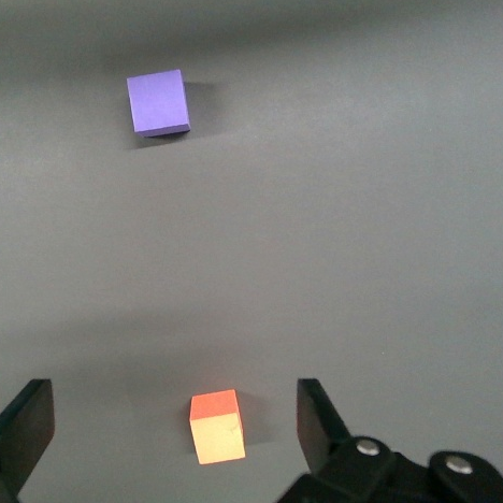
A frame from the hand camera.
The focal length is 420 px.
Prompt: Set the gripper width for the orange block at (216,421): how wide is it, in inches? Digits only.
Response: 2.4

